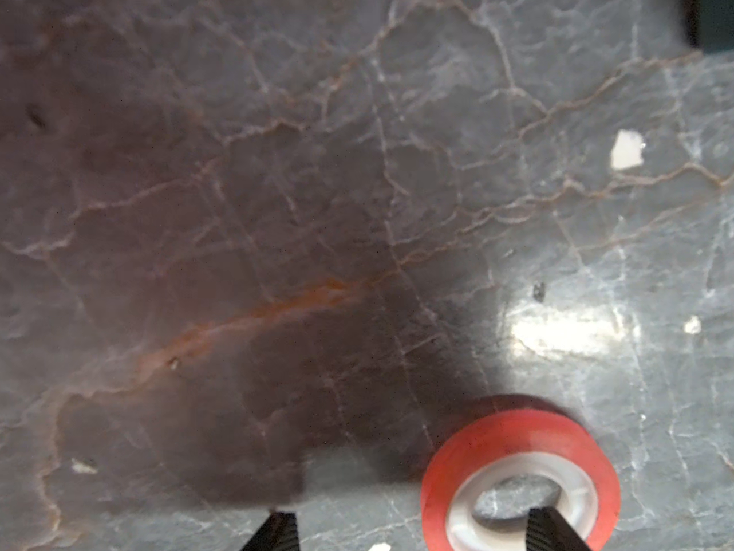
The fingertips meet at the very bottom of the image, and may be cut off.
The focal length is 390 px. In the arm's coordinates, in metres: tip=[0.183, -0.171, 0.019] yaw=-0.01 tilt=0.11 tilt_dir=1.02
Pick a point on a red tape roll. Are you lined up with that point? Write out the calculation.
Red tape roll: at (519, 439)
Spot straight below the gripper: (411, 497)
Gap right in the image ≈ 0.026 m
Gap up in the image ≈ 0.020 m
Image right, in the arm's axes = (cos(yaw), sin(yaw)) = (cos(-0.01), sin(-0.01)) = (1.000, -0.010)
Image up, in the arm's axes = (-sin(yaw), cos(yaw)) = (0.010, 1.000)
Move = gap right * image right + gap up * image up = 0.026 * (1.000, -0.010) + 0.020 * (0.010, 1.000) = (0.026, 0.020) m
New position = tip + move = (0.183, -0.171) + (0.026, 0.020) = (0.209, -0.151) m
Distance to move = sqrt(0.026^2 + 0.020^2) = 0.033 m
Lined up (within 0.02 m)? 0.033 >= 0.02, so no
